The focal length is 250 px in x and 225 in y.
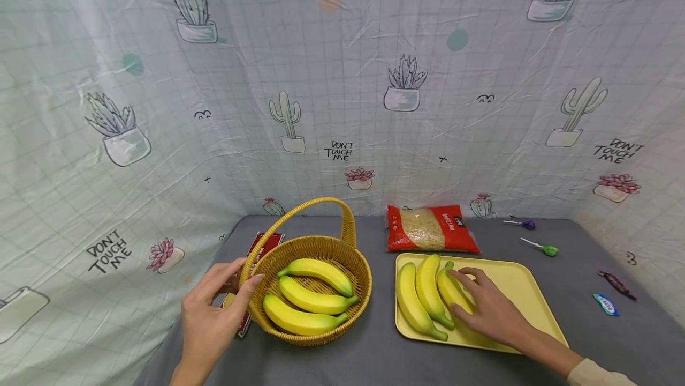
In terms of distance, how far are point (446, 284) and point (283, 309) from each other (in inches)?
13.61

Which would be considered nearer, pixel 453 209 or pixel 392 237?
pixel 392 237

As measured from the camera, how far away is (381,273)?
0.610 meters

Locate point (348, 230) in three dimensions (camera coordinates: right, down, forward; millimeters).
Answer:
(6, 87, 559)

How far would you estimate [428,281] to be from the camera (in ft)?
1.803

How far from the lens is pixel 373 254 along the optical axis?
65.9 cm

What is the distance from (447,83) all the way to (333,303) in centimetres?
55.5

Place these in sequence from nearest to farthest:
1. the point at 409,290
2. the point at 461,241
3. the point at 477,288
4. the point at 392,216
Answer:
the point at 477,288, the point at 409,290, the point at 461,241, the point at 392,216

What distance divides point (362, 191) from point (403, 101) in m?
0.292

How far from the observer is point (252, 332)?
0.510 metres

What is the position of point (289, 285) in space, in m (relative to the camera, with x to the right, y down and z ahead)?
(-0.121, 0.216, 0.541)

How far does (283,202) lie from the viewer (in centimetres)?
77.6

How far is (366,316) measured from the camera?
1.712ft

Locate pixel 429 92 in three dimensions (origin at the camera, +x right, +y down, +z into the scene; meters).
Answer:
(0.180, -0.243, 0.539)

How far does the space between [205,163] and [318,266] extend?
0.383 meters

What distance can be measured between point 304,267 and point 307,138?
34.0 centimetres

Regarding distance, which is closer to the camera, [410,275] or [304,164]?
[410,275]

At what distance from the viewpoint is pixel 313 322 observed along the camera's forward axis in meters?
0.487

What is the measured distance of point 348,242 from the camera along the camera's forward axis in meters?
0.585

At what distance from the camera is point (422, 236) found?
654 millimetres

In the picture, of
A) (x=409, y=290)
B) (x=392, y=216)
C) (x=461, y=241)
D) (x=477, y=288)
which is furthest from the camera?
(x=392, y=216)

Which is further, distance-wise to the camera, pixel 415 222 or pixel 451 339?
pixel 415 222

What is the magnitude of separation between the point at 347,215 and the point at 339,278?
0.164 meters
